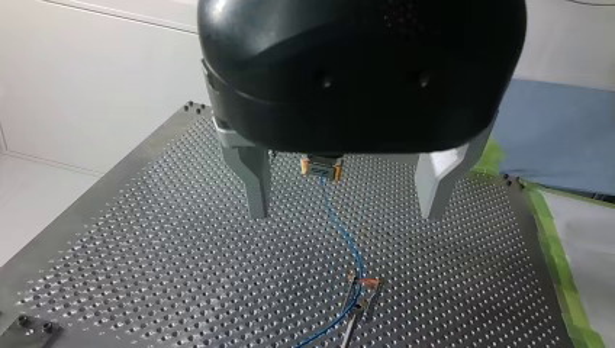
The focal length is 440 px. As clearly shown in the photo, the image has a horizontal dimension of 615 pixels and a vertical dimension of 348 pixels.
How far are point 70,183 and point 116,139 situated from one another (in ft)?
0.93

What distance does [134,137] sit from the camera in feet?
5.65

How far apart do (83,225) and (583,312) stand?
30.93 inches

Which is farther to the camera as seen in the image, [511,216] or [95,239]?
[511,216]

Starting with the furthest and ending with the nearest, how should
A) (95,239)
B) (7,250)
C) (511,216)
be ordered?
1. (7,250)
2. (511,216)
3. (95,239)

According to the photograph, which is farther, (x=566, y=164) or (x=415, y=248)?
(x=566, y=164)

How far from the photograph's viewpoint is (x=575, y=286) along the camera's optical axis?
74.6 centimetres

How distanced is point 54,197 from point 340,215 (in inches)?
55.09

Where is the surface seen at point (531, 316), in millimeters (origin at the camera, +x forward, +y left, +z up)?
(668, -331, -195)

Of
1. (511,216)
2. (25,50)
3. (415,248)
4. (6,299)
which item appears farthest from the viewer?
(25,50)

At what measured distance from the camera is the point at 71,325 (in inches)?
20.63

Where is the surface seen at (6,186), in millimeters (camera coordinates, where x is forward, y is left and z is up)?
(1731, 1200, 6)

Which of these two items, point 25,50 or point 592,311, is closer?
point 592,311

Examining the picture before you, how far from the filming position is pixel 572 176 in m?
1.07

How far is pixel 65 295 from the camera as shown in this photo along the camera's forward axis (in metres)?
0.56

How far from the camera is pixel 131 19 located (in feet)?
4.80

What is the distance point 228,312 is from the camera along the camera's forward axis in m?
0.58

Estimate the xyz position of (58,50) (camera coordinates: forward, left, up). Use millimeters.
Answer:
(1568, 900, 489)

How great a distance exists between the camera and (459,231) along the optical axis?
82.0 cm

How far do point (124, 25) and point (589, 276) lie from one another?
1.49 m

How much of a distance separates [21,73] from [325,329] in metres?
1.65

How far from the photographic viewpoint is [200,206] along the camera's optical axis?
752mm

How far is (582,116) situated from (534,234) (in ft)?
2.02
